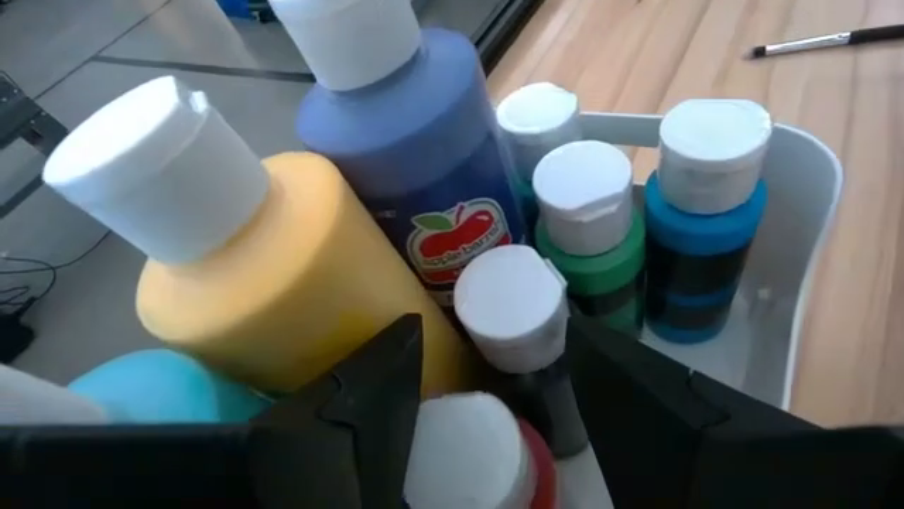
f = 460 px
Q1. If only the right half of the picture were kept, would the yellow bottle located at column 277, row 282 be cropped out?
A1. yes

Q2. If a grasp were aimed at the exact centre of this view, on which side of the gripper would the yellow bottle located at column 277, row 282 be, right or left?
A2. left

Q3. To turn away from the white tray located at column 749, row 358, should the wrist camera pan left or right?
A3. left

